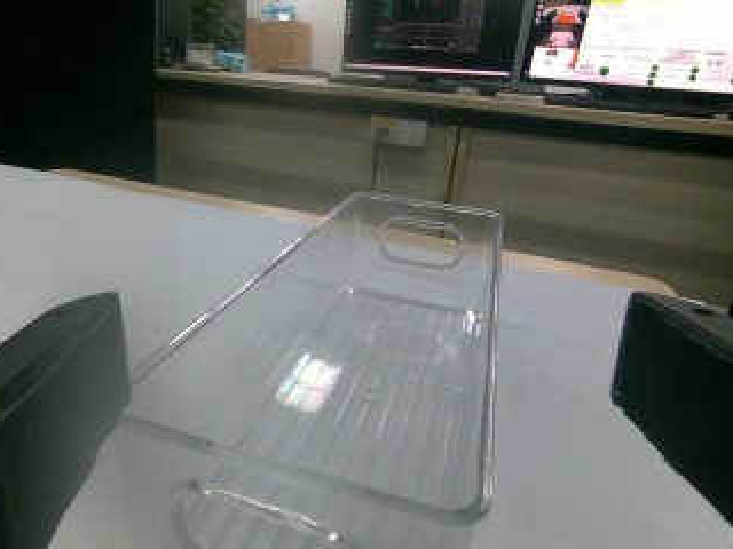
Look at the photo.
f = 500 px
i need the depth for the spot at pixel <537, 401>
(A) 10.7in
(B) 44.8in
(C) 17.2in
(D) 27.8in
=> (A)
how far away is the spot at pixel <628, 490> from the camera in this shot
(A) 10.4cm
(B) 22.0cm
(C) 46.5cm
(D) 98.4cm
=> (B)
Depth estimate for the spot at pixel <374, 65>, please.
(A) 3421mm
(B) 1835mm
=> (B)
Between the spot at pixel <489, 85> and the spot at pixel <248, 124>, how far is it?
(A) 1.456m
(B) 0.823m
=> (B)
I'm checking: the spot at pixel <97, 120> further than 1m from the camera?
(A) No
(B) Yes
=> (B)
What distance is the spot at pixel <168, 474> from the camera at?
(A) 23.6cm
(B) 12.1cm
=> (B)
